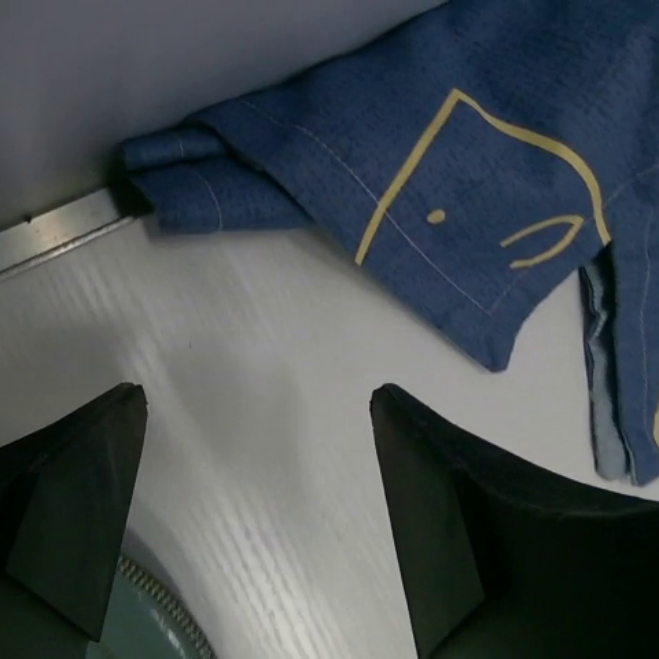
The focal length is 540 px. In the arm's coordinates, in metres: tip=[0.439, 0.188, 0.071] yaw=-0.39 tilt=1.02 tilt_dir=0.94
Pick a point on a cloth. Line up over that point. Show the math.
Cloth: at (482, 147)
Spot straight below the gripper: (214, 392)
Error right in the picture ~ 0.091 m
Error up in the picture ~ 0.089 m
Picture right, in the arm's axes = (cos(yaw), sin(yaw)) = (cos(-0.39), sin(-0.39)) = (0.925, -0.380)
Picture up, in the arm's axes = (-sin(yaw), cos(yaw)) = (0.380, 0.925)
Move = error right * picture right + error up * picture up = 0.091 * (0.925, -0.380) + 0.089 * (0.380, 0.925) = (0.118, 0.048) m
Goal = tip + move = (0.439, 0.188) + (0.118, 0.048) = (0.557, 0.236) m
Length of the move = sqrt(0.118**2 + 0.048**2) = 0.127 m
Already lined up (within 0.02 m)? 0.127 >= 0.02, so no
